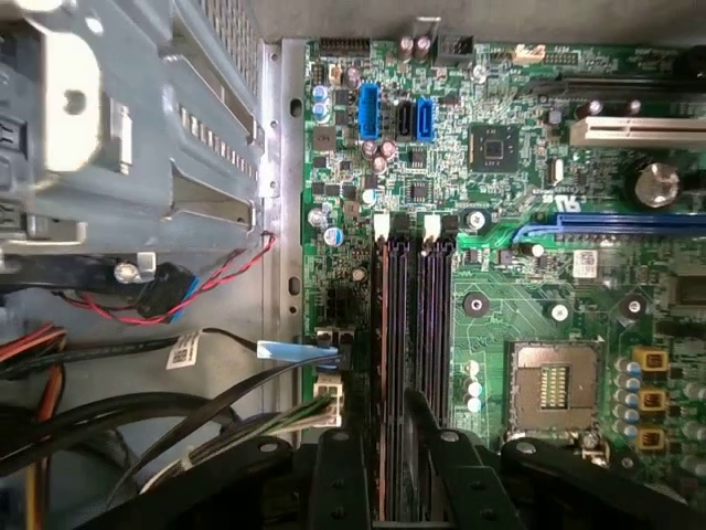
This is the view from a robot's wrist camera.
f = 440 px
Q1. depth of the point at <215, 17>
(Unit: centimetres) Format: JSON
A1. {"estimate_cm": 12.9}

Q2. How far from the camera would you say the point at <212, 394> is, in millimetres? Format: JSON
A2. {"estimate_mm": 216}

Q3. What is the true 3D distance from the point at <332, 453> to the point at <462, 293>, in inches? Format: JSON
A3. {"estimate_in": 4.8}

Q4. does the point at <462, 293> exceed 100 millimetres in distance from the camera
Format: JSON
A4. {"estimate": true}

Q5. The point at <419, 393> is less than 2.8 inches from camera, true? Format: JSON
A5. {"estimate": false}

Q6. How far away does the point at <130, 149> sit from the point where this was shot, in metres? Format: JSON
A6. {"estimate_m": 0.076}

